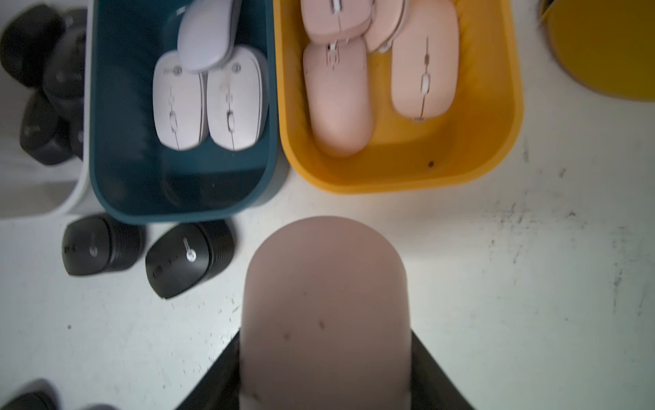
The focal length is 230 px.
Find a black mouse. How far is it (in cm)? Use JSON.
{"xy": [192, 254], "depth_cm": 21.2}
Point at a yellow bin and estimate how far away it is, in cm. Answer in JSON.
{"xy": [442, 151], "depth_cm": 21.3}
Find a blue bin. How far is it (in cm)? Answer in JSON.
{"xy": [153, 184], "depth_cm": 23.6}
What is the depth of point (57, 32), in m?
0.250
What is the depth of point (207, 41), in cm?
20.3
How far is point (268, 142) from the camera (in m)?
0.240
